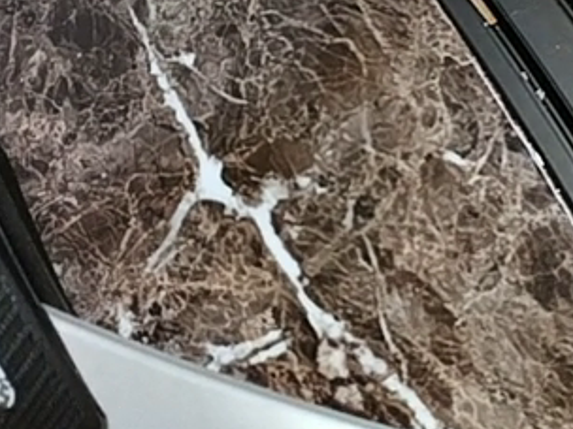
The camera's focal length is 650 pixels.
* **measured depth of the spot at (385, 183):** 23.0 centimeters
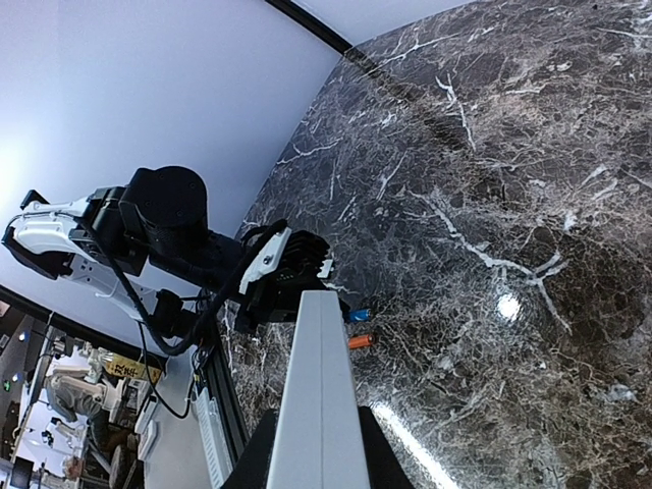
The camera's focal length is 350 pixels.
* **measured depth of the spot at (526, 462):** 15.4 centimeters
